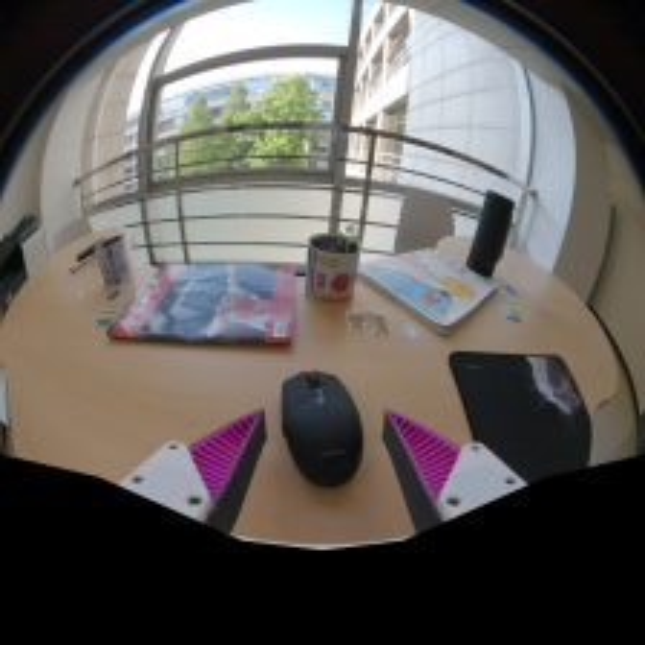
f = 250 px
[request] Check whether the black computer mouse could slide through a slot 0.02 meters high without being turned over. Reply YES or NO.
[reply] NO.
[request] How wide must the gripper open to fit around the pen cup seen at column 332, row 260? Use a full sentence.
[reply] A gripper closing on the pen cup seen at column 332, row 260 needs an opening of about 0.065 meters.
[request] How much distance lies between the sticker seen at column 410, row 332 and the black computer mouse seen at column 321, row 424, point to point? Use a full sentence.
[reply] Taking depth into account, the sticker seen at column 410, row 332 and the black computer mouse seen at column 321, row 424 are 0.202 meters apart.
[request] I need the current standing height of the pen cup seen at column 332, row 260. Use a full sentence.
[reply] The pen cup seen at column 332, row 260 stands 0.083 meters high.
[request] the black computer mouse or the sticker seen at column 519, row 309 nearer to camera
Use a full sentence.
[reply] Looking at the black computer mouse and the sticker seen at column 519, row 309, the camera sits closer to the black computer mouse.
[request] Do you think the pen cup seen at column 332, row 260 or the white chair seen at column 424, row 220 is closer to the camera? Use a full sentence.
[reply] Of the two, the pen cup seen at column 332, row 260 and the white chair seen at column 424, row 220, the one nearest the camera is the pen cup.
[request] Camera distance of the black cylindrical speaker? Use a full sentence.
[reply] The black cylindrical speaker lies at roughly 0.484 meters from the camera.
